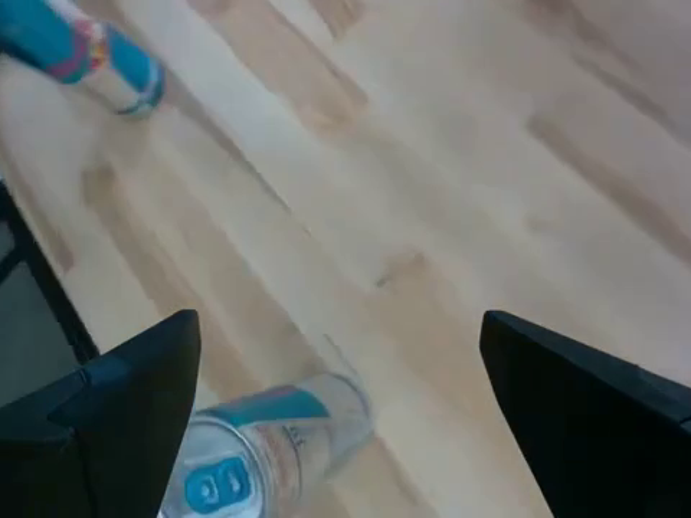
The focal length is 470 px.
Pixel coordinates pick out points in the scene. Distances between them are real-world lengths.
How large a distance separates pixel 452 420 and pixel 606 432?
20.3cm

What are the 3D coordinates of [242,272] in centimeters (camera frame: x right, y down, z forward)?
(-7.1, 0.9, 31.7)

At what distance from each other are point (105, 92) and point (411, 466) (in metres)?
0.319

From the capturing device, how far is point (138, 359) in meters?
0.077

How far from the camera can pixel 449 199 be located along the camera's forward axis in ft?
0.915

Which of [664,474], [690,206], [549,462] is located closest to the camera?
[664,474]

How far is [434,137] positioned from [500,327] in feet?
0.668

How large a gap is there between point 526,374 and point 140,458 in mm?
71

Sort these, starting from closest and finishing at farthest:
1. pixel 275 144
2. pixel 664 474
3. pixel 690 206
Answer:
pixel 664 474 → pixel 690 206 → pixel 275 144

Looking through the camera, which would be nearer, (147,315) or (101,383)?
(101,383)

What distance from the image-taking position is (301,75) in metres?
0.319

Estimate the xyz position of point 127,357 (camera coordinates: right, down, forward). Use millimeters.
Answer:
(-37, 17, 77)

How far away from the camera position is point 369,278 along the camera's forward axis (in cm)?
28.9

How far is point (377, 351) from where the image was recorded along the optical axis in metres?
0.282

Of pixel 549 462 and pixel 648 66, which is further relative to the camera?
pixel 648 66

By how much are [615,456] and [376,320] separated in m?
0.214

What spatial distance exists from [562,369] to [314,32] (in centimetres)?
30.0

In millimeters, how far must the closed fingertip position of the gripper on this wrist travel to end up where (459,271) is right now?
175

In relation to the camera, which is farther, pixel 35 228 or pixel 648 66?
pixel 35 228

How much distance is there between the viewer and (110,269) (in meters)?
0.354

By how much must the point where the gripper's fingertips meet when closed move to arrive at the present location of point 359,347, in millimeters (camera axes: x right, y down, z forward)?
(6, 35, 176)

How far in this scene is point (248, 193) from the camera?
12.69 inches

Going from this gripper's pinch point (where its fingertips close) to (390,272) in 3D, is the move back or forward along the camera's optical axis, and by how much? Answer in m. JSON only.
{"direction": "forward", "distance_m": 0.175}

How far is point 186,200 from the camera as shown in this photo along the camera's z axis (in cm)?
33.8

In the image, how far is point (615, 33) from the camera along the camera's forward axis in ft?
0.856

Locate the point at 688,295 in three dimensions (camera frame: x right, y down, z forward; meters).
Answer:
(0.165, 0.018, 0.238)

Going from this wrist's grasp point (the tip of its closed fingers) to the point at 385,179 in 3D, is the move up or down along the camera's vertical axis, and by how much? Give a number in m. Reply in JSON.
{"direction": "up", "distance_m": 0.067}
